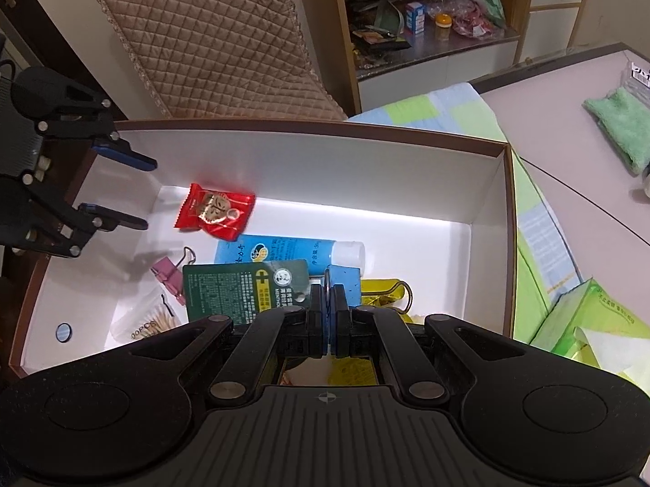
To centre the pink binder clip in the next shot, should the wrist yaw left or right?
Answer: left
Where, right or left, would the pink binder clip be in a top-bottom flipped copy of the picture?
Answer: left
